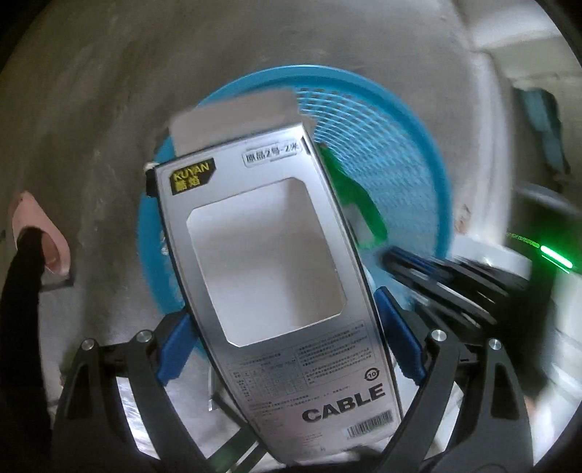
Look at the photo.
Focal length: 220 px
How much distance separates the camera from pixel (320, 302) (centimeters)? It's roughly 9.4 centimeters from the lens.
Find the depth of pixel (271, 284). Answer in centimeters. Maybe 9.4 centimeters.
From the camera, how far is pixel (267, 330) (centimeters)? The depth is 9.1 centimeters.
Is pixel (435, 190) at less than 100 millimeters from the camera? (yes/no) no
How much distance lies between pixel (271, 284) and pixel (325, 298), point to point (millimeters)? The distance is about 24 millimeters.
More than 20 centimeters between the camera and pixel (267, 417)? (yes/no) no
